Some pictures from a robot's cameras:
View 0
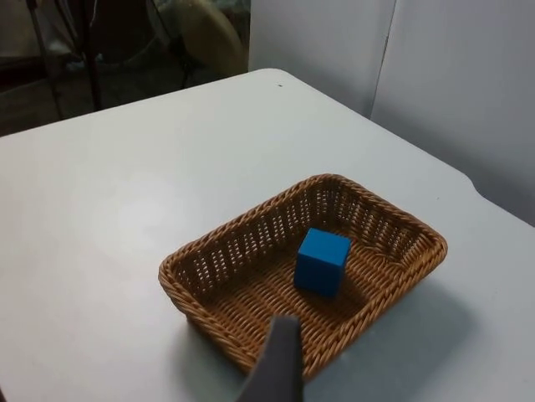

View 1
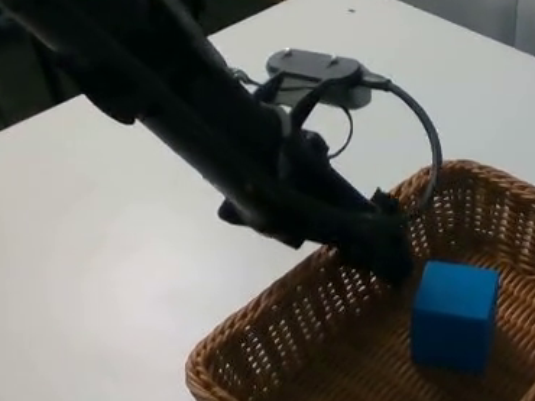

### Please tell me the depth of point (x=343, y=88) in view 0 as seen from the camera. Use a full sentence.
The camera depth at point (x=343, y=88) in view 0 is 106.2 cm.

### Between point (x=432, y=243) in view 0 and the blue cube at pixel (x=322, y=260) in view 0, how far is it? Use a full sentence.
Measured in 3D, the distance from the blue cube at pixel (x=322, y=260) in view 0 to point (x=432, y=243) in view 0 is 14.1 cm.

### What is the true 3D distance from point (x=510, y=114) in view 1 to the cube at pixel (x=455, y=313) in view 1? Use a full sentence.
In the real scene, point (x=510, y=114) in view 1 and the cube at pixel (x=455, y=313) in view 1 are separated by 35.3 cm, point to point.

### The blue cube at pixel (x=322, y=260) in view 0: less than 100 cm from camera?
Yep.

